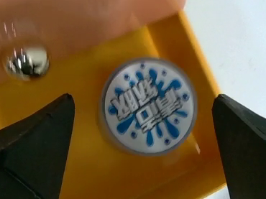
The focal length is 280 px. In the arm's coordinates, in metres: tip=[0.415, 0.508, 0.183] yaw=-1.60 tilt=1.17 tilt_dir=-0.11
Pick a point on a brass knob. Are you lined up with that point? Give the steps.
Brass knob: pixel (25, 62)
Spot straight below the gripper: (135, 109)
Error right in the picture: about -0.057 m
Error up in the picture: about 0.014 m
Picture right, in the arm's axes = (cos(yaw), sin(yaw)) = (cos(-1.60), sin(-1.60)) = (-0.029, -1.000)
Picture up, in the arm's axes = (-sin(yaw), cos(yaw)) = (1.000, -0.029)
Move = error right * picture right + error up * picture up = -0.057 * (-0.029, -1.000) + 0.014 * (1.000, -0.029) = (0.016, 0.057) m
Goal = tip + move = (0.415, 0.508) + (0.016, 0.057) = (0.431, 0.565) m
Length of the move = sqrt(0.016^2 + 0.057^2) = 0.059 m
Lined up (within 0.02 m)? 0.059 >= 0.02, so no
